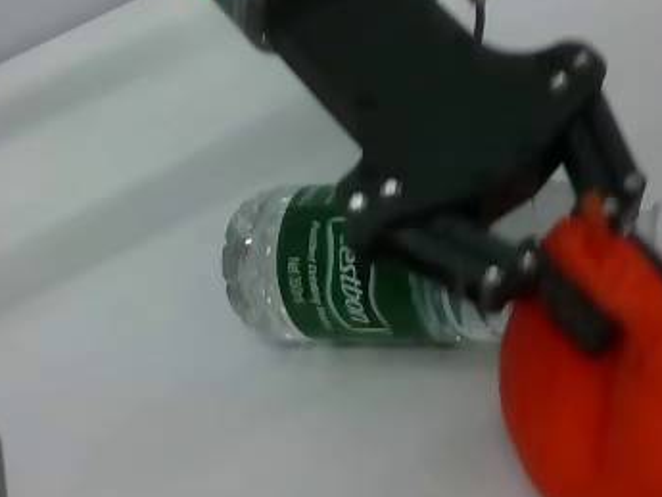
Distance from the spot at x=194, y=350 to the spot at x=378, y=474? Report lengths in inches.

4.8 inches

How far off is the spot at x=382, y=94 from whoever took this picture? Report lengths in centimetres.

35.0 centimetres

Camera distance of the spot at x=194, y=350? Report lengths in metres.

0.488 metres

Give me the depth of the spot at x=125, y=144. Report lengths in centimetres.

67.4 centimetres

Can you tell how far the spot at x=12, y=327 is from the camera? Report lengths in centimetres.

55.6 centimetres

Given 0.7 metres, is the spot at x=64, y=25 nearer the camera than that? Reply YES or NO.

NO

